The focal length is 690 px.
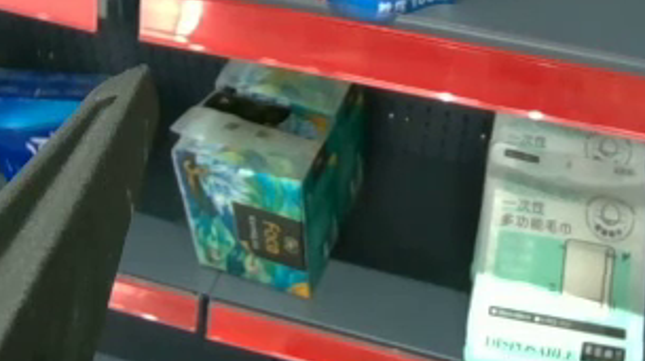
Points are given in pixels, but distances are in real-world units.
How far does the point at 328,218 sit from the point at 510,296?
7.76 inches

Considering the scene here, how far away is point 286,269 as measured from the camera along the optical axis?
71.1 cm

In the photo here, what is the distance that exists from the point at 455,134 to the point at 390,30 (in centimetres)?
43.4

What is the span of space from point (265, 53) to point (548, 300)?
391mm

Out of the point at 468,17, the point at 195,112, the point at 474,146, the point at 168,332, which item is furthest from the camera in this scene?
the point at 168,332

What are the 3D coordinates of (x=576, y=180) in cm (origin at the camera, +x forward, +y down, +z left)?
(71.1, 0.1, -26.5)

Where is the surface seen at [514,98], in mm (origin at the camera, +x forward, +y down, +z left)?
(421, -50, -119)

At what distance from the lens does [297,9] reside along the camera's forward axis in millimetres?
444

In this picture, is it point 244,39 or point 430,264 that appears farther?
point 430,264

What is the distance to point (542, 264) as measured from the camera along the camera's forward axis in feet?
2.237

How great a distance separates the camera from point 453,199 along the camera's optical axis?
0.832m

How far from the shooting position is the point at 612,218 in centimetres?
68.9

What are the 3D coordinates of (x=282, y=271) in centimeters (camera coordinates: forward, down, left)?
(71.7, 9.0, 3.7)

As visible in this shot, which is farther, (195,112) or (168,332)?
(168,332)

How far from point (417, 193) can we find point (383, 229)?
68 mm

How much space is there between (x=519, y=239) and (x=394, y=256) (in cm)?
14.9

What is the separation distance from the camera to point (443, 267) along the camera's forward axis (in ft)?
2.537

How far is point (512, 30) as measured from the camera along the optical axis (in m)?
0.423

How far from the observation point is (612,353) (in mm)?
662

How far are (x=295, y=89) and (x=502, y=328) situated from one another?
11.96 inches

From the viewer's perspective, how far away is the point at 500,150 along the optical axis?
2.421ft

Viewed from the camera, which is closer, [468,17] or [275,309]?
[468,17]

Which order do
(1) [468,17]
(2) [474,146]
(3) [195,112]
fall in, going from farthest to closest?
(2) [474,146], (3) [195,112], (1) [468,17]
